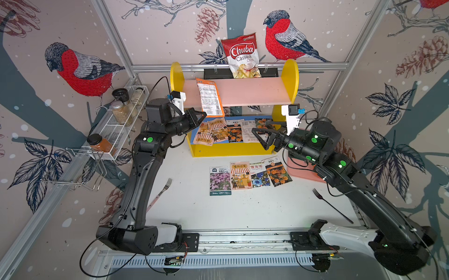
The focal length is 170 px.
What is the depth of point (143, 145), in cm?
46.0
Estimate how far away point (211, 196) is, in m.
0.877
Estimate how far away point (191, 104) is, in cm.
73.7
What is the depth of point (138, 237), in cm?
37.4
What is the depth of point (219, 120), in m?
1.035
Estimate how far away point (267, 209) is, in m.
0.838
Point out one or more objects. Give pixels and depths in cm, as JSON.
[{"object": "silver lid spice jar", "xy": [121, 113], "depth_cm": 72.8}]
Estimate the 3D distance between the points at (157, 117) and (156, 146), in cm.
8.4
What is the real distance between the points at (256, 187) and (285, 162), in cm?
43.9
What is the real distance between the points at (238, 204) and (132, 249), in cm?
55.0
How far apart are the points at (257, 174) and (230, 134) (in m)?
0.270
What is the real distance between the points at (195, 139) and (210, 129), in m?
0.106
